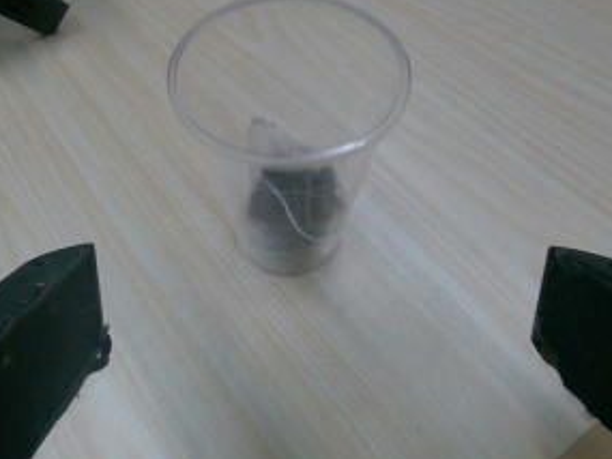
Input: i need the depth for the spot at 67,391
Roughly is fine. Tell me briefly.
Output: 7 cm.
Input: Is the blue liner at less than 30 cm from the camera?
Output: This image doesn't seem to have a blue liner in it.
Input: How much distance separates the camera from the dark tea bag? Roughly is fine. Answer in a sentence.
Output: It's roughly 14 cm from the lens.
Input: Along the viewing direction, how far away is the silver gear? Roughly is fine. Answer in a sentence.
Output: I can't tell, because I don't see any silver gear.
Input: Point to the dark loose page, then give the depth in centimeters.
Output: I don't see a dark loose page.
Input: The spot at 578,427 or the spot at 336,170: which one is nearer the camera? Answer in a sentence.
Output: The spot at 336,170 is closer.
